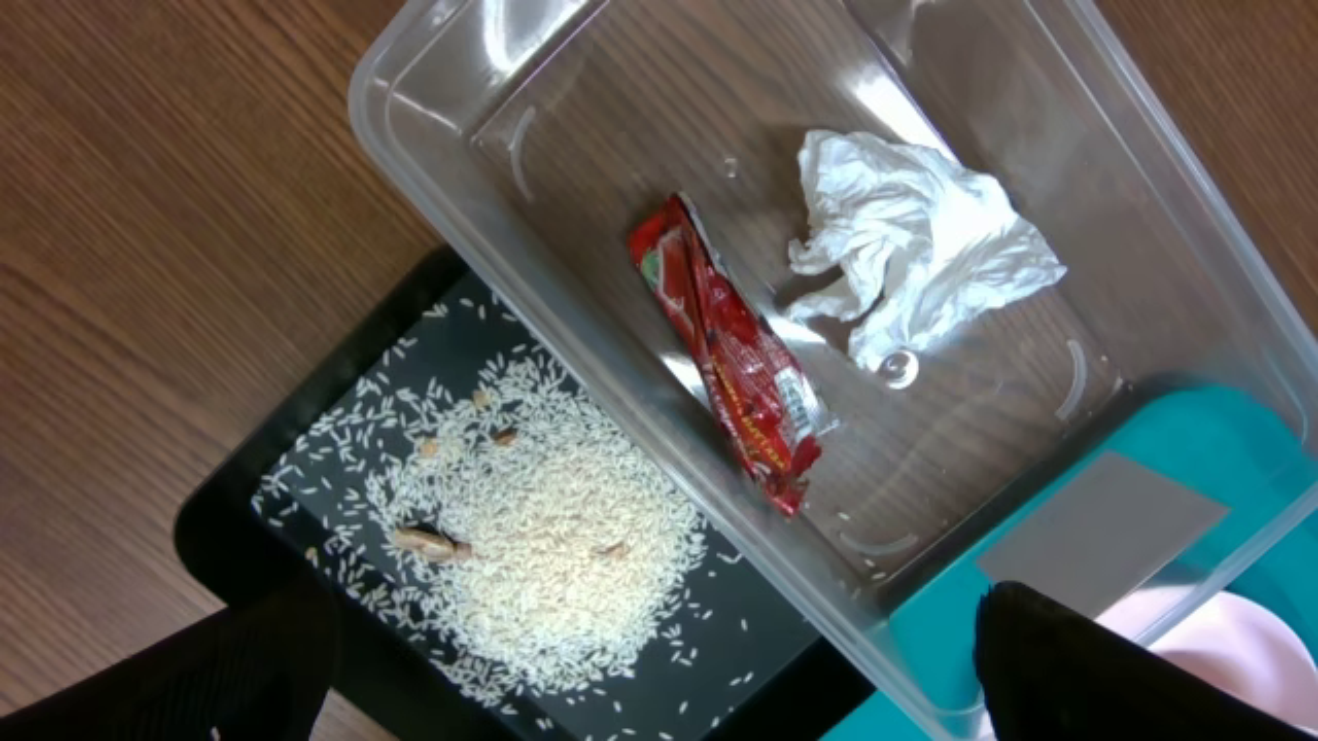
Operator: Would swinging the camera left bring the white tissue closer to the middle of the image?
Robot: No.
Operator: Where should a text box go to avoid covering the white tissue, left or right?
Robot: Left.
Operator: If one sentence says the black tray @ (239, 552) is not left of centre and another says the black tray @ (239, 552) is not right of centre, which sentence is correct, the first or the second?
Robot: The second.
